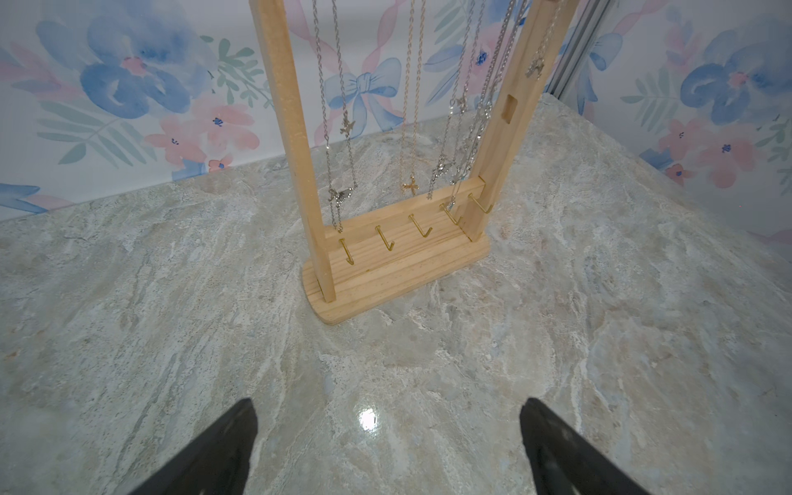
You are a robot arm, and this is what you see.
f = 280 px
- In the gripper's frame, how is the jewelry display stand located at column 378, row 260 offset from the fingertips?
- Left 0.6 inches, then down 3.2 inches, then forward 9.7 inches.
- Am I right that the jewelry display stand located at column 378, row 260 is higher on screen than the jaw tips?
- Yes.
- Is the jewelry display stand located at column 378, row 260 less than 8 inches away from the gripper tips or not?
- No.
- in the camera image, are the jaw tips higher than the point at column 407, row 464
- Yes.
